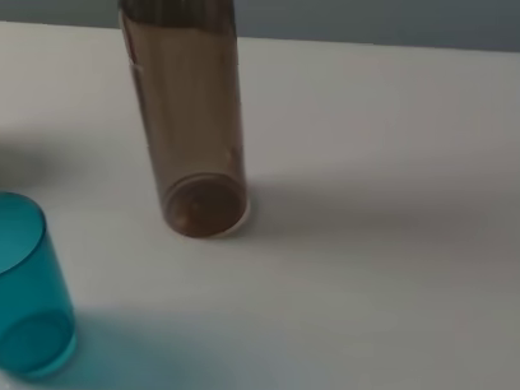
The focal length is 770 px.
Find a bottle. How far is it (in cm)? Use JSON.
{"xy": [177, 24], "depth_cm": 41.7}
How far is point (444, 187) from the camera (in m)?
0.551
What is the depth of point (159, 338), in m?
0.484
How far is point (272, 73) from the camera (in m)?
0.659
